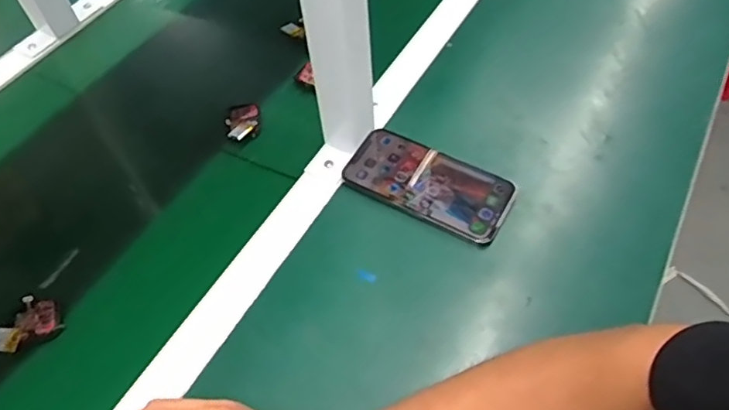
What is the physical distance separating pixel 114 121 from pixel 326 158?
45.3 centimetres

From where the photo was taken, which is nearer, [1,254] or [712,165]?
[1,254]

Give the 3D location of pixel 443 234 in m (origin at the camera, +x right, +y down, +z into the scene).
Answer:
(0.071, 0.027, 0.510)

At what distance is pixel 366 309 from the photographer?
47.5cm

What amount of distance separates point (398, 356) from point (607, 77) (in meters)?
0.38

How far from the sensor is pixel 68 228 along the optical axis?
106.2cm

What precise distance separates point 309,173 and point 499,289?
21.5 cm

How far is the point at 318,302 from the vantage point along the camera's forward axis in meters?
0.48

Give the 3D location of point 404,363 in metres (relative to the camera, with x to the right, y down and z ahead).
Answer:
(0.032, 0.126, 0.448)

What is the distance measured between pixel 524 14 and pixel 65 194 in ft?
2.76

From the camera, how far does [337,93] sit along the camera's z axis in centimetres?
52.0

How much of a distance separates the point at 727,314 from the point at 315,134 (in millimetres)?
1024

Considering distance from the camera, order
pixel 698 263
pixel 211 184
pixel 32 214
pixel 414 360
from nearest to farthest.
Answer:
pixel 414 360, pixel 211 184, pixel 32 214, pixel 698 263

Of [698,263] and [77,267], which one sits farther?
[698,263]

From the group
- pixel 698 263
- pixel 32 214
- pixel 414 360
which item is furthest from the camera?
pixel 698 263

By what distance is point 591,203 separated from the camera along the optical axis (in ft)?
1.72

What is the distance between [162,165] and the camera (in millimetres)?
896

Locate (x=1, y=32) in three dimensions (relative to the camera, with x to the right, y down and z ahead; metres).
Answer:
(-0.576, -0.274, 0.909)

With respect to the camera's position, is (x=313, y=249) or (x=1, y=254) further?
(x=1, y=254)

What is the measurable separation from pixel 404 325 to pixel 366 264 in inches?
2.53

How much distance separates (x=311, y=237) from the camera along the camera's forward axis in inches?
20.22

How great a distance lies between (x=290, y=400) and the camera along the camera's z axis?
45.3 cm

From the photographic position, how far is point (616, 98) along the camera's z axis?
58.1 centimetres
